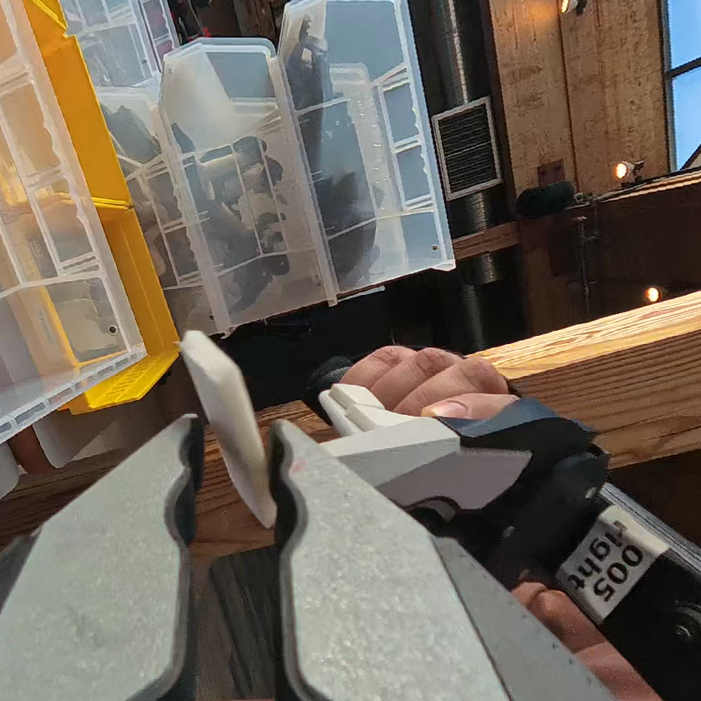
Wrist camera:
### In this photo, does the surface at (677, 229) lie less than 300 centimetres from the point the shot was taken from?
No.

### Does the surface at (461, 403) sit beyond the 40 centimetres mark from the camera?
No.

### How far does the camera sit from the surface at (472, 444)? In cm, please.
19.0 centimetres.

